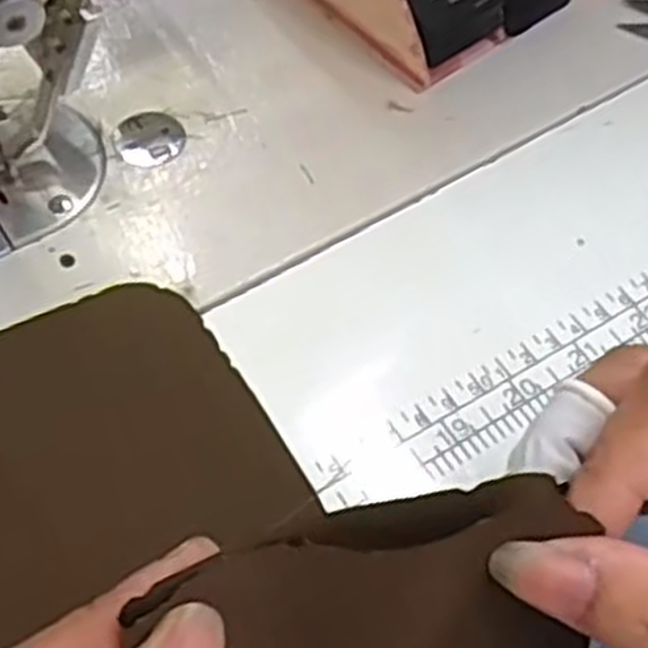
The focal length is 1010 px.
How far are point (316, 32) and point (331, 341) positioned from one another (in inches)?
5.30

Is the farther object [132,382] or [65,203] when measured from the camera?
[65,203]

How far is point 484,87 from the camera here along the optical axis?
14.38 inches

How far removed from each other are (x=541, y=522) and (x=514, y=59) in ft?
0.738

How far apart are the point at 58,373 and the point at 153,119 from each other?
10.4 cm

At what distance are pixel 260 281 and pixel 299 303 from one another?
0.60 inches

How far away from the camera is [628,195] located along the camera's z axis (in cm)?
34.1

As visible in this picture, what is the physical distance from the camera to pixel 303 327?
313mm

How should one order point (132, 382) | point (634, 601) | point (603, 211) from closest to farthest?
point (634, 601), point (132, 382), point (603, 211)

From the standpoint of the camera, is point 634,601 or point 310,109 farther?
point 310,109

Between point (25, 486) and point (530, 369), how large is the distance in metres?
0.151

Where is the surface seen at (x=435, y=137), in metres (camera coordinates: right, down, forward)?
(0.039, -0.065, 0.353)

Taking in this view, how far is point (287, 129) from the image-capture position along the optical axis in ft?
1.166

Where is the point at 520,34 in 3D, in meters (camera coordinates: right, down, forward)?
(0.073, -0.107, 0.376)

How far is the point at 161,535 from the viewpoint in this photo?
27.8cm

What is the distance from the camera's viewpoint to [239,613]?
19.3 cm

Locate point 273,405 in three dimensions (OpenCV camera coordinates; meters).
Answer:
(-0.015, 0.024, 0.297)

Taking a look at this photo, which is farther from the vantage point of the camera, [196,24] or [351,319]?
[196,24]

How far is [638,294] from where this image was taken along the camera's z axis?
31.9 centimetres

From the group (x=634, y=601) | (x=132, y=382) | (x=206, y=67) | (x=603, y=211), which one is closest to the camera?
(x=634, y=601)

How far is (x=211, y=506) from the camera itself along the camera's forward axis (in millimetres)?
282

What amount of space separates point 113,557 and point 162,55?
19.1 centimetres

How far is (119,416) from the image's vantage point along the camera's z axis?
29.7 cm
